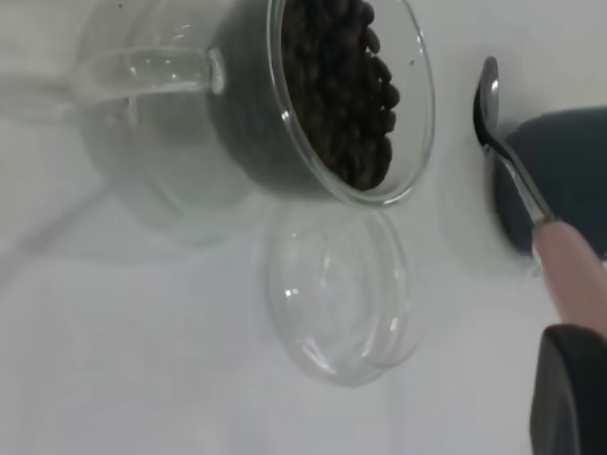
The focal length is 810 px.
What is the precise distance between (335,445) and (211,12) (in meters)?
0.190

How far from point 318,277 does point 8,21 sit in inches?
6.51

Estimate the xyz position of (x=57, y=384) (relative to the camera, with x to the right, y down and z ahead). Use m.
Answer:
(-0.077, 0.049, 0.260)

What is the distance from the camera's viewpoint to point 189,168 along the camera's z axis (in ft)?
1.009

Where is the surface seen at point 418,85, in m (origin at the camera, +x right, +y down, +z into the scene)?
(0.042, -0.052, 0.290)

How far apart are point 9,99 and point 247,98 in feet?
0.256

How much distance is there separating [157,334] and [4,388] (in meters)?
0.058

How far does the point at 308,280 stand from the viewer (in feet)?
1.154

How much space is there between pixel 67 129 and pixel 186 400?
105 mm

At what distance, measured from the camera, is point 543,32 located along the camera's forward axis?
57.1 cm

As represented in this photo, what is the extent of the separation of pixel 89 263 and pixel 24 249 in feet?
0.077

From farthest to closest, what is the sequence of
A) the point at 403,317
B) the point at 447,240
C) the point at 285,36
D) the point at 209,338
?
the point at 447,240 → the point at 403,317 → the point at 209,338 → the point at 285,36

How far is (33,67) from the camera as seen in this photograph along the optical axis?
26.5cm

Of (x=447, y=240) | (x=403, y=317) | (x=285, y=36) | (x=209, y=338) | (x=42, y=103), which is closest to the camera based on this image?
(x=285, y=36)

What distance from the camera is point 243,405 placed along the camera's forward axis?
317mm

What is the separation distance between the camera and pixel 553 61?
578 mm

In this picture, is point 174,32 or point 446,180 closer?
point 174,32

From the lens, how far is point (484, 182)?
0.478m

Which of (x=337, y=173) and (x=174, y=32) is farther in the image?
(x=174, y=32)

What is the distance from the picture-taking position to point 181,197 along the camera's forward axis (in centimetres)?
30.4

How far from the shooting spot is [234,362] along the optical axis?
0.316 meters

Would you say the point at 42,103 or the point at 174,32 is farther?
the point at 174,32

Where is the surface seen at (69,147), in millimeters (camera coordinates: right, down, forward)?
(-78, -27, 272)
